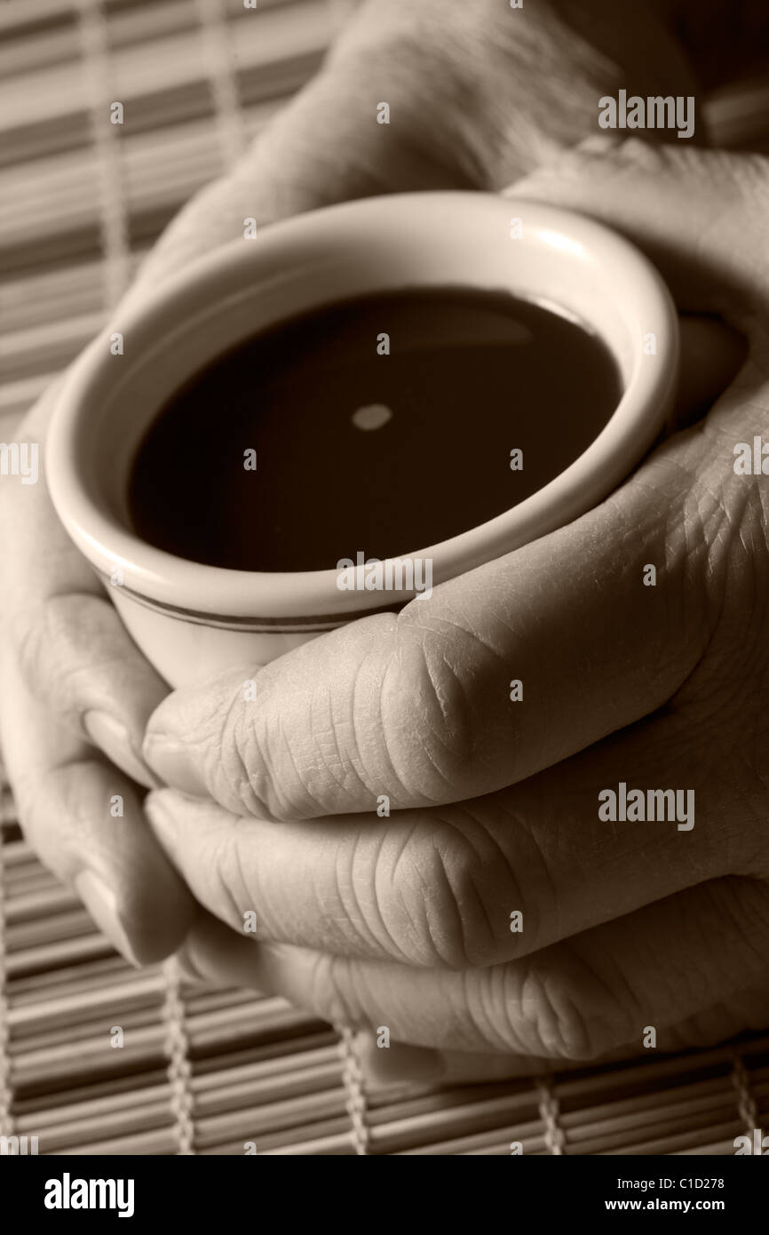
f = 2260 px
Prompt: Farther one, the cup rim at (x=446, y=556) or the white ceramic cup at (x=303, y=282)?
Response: white ceramic cup

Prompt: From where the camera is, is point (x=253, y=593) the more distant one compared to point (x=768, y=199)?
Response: no

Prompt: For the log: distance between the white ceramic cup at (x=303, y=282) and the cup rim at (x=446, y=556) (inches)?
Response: 2.7

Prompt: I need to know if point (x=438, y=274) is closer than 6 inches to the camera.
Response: no

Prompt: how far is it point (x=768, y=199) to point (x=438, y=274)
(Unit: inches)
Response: 1.8

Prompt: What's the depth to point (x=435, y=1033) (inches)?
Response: 12.2

